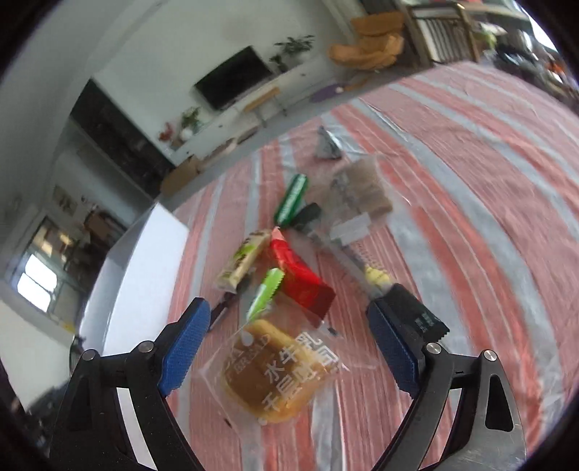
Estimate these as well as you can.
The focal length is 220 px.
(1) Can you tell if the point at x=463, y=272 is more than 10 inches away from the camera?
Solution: No.
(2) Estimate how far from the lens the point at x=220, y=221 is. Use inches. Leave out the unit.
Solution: 15.7
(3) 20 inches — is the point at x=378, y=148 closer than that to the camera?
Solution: Yes.
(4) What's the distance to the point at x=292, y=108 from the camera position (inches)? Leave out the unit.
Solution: 84.8
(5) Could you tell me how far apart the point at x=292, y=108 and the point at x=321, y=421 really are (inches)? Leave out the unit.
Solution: 101.1
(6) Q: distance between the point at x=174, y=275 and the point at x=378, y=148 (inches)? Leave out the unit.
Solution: 15.9
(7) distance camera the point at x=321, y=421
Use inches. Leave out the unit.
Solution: 5.2
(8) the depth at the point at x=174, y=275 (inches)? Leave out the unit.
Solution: 14.7
